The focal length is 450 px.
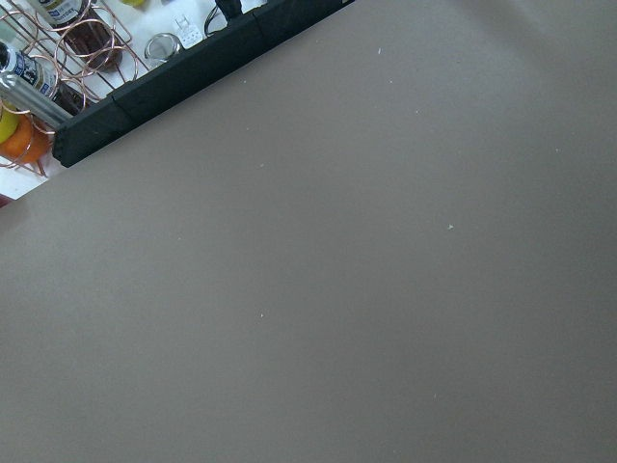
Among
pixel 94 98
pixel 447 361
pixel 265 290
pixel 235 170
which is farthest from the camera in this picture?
pixel 94 98

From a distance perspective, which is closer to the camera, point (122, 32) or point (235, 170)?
point (235, 170)

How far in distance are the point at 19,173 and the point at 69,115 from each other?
4.58 inches

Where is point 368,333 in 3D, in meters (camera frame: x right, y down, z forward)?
(0.058, 0.097, 0.439)

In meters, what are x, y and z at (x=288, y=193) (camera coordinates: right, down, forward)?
(-0.022, -0.045, 0.490)

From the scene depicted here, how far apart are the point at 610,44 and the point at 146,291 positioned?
1.845 feet

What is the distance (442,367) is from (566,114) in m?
0.288

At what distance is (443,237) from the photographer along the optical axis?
451 mm

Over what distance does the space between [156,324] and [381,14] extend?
0.434 meters

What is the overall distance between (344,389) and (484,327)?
0.145 meters

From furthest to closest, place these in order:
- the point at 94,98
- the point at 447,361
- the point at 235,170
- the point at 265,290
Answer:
1. the point at 94,98
2. the point at 235,170
3. the point at 265,290
4. the point at 447,361

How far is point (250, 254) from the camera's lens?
18.86 inches

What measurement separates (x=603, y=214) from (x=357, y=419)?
0.307 meters

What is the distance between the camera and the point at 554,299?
16.54 inches

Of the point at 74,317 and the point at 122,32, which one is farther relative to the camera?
the point at 122,32

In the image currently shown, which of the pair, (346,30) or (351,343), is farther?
(346,30)

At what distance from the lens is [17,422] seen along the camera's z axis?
1.558ft

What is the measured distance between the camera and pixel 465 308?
43.1cm

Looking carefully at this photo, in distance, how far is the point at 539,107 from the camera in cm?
46.8

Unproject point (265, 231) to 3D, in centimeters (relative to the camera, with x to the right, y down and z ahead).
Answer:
(-4.7, -0.3, 48.3)

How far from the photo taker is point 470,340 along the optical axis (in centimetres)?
42.2

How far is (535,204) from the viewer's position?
1.458ft

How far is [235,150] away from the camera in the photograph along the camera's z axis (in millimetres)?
513
